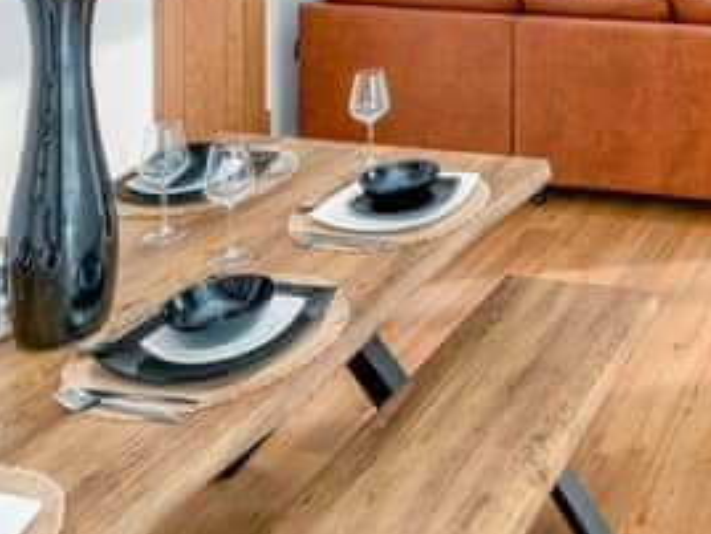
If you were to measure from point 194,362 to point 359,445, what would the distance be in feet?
1.39

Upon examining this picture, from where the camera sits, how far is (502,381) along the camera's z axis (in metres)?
2.24

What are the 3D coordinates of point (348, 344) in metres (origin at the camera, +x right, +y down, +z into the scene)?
(-0.01, 0.11, 1.85)

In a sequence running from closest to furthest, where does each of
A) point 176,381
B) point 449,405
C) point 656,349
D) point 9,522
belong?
point 9,522 → point 176,381 → point 449,405 → point 656,349

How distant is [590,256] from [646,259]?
20 cm

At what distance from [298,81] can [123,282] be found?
339 centimetres

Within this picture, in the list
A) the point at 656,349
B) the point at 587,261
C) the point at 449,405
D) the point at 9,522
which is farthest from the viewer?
the point at 587,261

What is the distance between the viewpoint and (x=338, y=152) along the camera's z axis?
2775 millimetres

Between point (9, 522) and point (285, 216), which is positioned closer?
point (9, 522)

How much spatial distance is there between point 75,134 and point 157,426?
1.46ft

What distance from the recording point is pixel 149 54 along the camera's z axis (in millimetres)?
4811

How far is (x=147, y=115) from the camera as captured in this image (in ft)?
15.9

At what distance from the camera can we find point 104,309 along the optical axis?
1897 mm

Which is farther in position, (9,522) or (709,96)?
(709,96)

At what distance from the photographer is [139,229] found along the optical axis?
92.1 inches

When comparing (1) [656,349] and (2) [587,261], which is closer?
(1) [656,349]

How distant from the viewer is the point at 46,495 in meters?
1.46

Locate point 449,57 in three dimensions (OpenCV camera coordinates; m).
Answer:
(0.37, -0.83, 4.86)

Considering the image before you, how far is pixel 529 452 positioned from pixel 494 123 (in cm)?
300

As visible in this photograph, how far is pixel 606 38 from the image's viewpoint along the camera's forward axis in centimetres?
454

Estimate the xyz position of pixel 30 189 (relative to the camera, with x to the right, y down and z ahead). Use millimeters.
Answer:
(-438, -109, 1783)

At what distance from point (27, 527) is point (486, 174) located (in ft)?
4.67

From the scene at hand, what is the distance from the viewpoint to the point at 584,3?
459 cm
